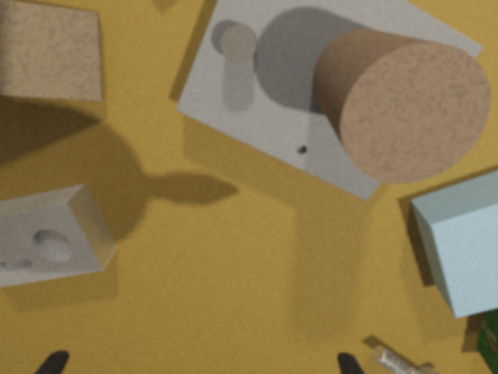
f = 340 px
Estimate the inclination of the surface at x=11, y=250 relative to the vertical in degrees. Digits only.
90

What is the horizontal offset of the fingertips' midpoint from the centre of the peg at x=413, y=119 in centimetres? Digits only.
9.3

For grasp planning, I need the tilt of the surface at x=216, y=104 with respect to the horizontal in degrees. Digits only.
0

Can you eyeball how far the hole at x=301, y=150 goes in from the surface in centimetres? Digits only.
0.6

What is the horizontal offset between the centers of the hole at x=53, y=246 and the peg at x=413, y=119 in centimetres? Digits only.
19.7

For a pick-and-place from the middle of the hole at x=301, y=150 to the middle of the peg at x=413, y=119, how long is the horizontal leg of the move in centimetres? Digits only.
4.3

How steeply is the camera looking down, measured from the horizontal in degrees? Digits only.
63

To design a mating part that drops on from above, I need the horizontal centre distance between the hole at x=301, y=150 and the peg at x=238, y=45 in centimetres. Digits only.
6.0

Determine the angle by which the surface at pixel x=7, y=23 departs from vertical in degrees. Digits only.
70

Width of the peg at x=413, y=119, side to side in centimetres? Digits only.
4.1

